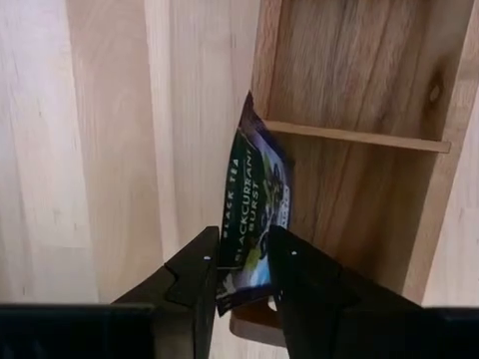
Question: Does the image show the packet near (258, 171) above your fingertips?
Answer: Yes.

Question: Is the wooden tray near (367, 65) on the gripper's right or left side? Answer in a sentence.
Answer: Measured against the claw, the wooden tray near (367, 65) lies right.

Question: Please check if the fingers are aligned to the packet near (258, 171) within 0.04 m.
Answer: yes

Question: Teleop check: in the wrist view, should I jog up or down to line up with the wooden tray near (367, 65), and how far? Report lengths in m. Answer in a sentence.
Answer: On the wrist cam picture, the wooden tray near (367, 65) is away from where the fingers aim, vertically, by 0.056 m up.

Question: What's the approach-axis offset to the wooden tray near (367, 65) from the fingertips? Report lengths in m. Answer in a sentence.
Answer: The along-axis distance from the fingertips to the wooden tray near (367, 65) works out to 0.067 m.

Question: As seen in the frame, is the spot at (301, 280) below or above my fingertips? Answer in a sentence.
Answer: In the frame, the spot at (301, 280) is below the fingertips.

